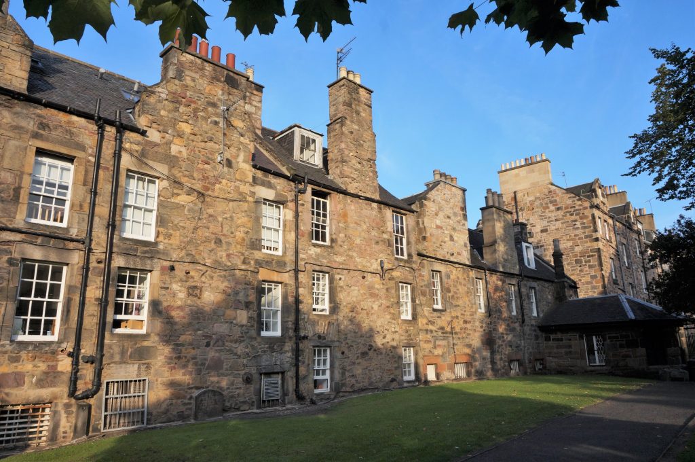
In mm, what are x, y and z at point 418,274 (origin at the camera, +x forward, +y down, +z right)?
(21062, 1926, 3120)

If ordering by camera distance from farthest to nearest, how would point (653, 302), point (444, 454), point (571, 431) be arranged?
point (653, 302)
point (571, 431)
point (444, 454)

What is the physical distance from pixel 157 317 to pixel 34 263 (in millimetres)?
3136

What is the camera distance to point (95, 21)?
315 cm

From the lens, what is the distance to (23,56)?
38.9 feet

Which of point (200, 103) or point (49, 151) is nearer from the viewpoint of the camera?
point (49, 151)

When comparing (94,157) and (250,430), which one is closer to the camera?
(250,430)

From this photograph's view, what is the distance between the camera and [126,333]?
12.1 m

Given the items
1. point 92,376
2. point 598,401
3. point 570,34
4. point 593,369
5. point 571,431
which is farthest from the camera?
point 593,369

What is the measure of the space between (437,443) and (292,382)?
7.63 m

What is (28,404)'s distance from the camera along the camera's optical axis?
415 inches

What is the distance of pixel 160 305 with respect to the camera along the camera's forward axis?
12852 mm

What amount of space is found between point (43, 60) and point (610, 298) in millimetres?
27676

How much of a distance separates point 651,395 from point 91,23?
57.4 ft

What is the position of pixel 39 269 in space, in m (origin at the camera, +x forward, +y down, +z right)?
(11.32, 0.91, -7.29)

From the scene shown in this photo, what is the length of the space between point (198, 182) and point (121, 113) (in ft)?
9.18

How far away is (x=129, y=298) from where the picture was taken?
12562 millimetres

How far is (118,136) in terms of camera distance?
507 inches

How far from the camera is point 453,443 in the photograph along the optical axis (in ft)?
28.2

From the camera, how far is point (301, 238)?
16.7 metres

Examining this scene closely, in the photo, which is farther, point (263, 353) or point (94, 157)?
point (263, 353)

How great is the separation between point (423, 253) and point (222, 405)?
37.0 feet

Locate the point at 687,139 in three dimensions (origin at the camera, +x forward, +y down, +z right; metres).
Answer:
(15.39, -2.93, 10.94)
